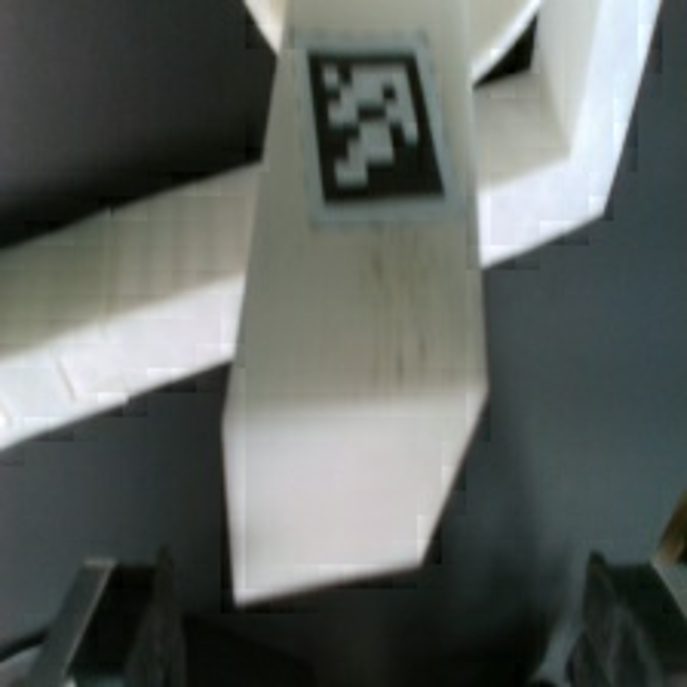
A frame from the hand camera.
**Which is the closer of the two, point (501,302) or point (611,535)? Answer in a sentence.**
For point (501,302) versus point (611,535), closer to the camera is point (501,302).

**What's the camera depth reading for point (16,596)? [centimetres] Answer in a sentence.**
The depth of point (16,596) is 24.8cm.

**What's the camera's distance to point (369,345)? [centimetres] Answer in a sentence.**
From where the picture was taken, point (369,345) is about 6.8cm away.

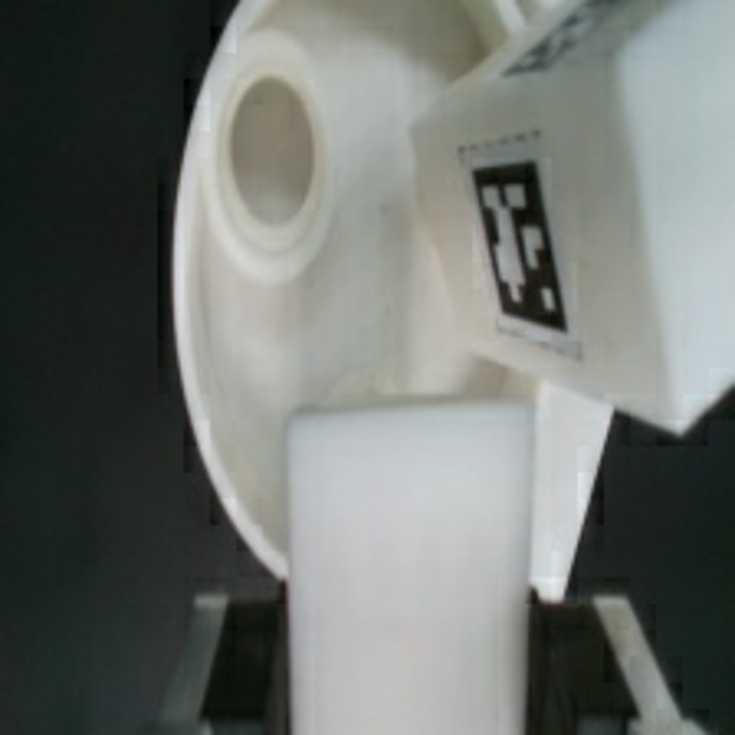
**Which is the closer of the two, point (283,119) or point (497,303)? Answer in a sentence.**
For point (283,119) versus point (497,303), closer to the camera is point (497,303).

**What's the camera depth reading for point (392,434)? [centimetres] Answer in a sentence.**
The depth of point (392,434) is 7.6cm.

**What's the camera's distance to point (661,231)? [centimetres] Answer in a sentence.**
From where the picture was taken, point (661,231) is about 7.6cm away.

